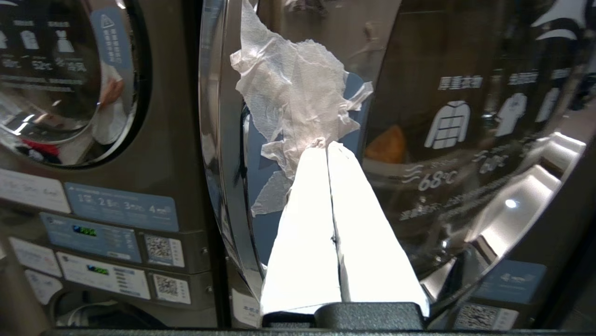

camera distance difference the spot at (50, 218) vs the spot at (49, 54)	191 mm
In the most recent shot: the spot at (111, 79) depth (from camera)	573 mm
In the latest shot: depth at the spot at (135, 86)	566 mm
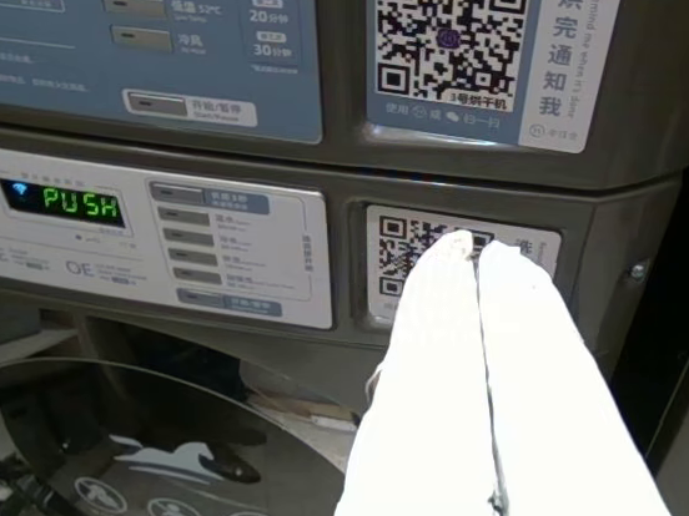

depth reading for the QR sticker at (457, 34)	338 mm
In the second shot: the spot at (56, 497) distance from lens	789 mm
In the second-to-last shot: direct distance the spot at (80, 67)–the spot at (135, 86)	122 mm
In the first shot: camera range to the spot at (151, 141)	615 mm
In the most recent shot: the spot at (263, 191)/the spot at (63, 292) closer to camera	the spot at (263, 191)
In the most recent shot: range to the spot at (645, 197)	388 mm
